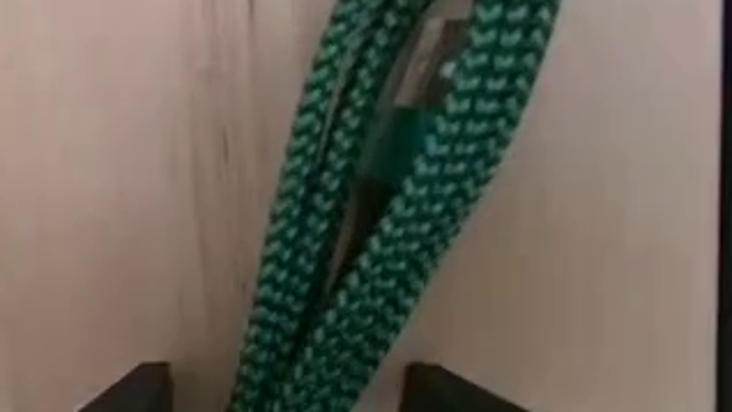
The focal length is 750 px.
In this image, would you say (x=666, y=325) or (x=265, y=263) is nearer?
(x=265, y=263)

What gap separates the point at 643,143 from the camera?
0.115 meters

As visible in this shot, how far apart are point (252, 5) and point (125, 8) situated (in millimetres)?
17

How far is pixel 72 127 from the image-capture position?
0.329 ft

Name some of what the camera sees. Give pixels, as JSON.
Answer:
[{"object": "folded green braided USB cable", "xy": [392, 196]}]

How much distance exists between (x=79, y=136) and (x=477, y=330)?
0.212 ft

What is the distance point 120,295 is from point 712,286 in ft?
0.286

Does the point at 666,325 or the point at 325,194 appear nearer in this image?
the point at 325,194

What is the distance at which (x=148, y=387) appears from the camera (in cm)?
8.9

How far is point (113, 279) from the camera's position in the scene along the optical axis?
10.4cm

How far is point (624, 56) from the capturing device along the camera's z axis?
4.47 inches

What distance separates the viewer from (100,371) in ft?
0.343

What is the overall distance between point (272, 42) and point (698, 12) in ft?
0.193

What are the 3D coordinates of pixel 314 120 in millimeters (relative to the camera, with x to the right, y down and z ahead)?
(-7, -11, 97)

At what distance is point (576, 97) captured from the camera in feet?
0.371

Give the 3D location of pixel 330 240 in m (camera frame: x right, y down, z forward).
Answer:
(-0.005, 0.005, 0.099)

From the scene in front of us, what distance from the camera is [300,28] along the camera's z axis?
4.12 inches
